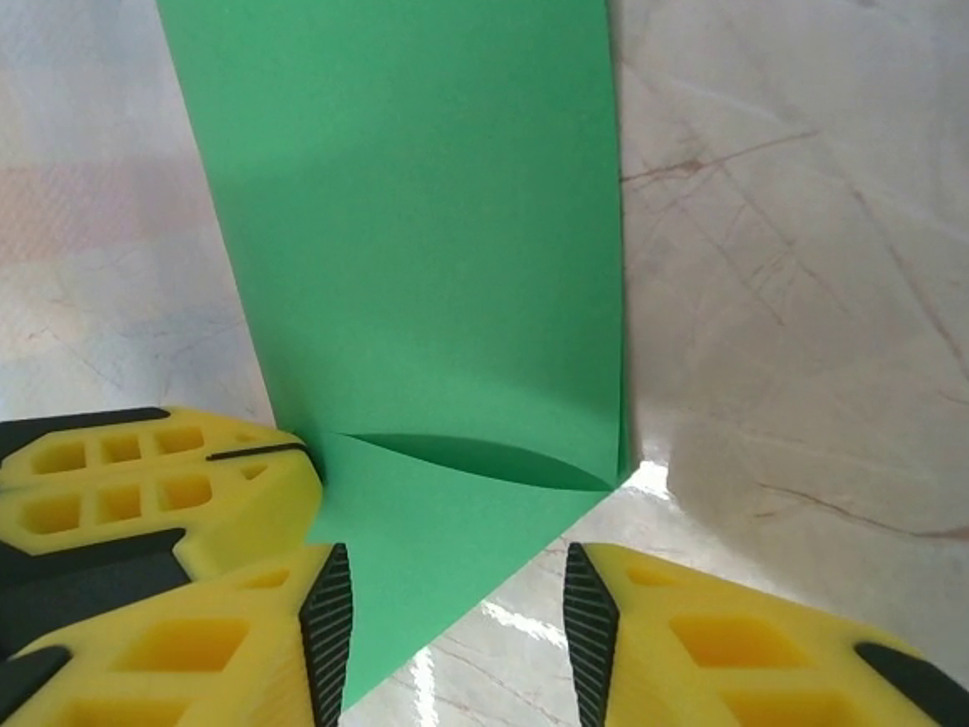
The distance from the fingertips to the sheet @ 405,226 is 0.06 m.
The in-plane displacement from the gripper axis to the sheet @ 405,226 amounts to 0.01 m left and 0.04 m up.
